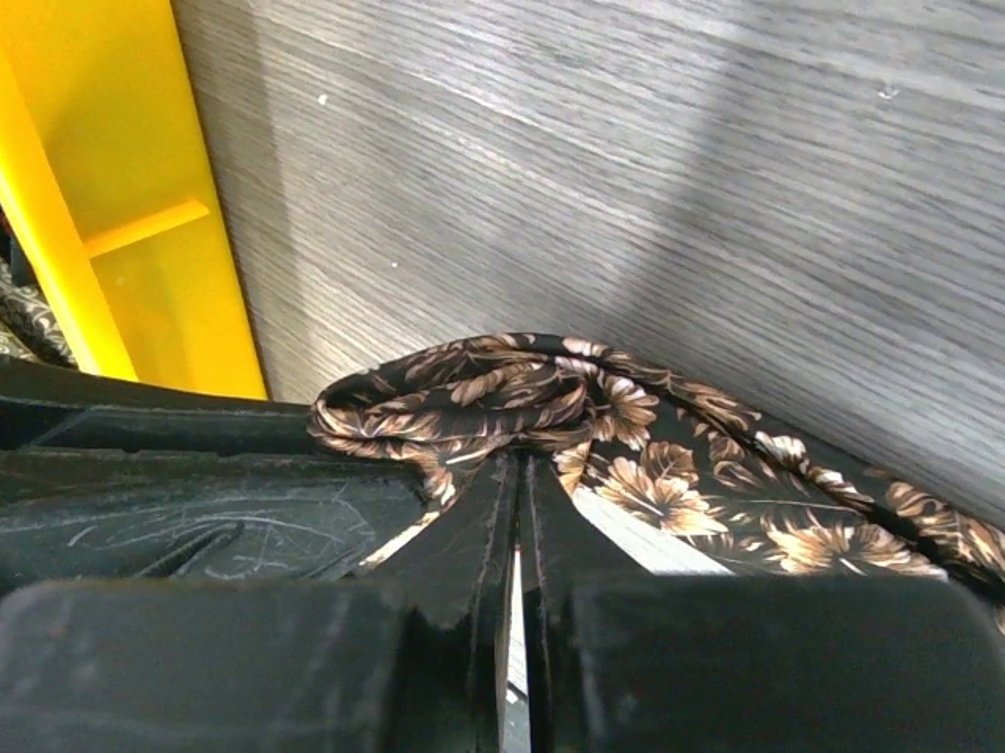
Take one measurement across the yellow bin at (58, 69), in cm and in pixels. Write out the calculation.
Actual size ≈ 6.1 cm
Opposite edges: (9, 217), (210, 168)
Size in pixels = √((210 - 9)² + (217 - 168)²) = 207 px
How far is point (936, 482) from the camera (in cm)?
12.0
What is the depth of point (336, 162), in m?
0.18
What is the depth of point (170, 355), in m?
0.23
